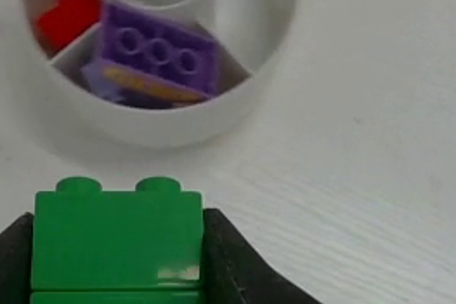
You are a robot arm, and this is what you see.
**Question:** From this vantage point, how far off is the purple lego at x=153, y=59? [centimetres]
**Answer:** 32.5

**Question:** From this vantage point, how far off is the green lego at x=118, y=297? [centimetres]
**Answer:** 12.6

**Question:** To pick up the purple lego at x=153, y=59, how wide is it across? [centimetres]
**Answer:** 4.3

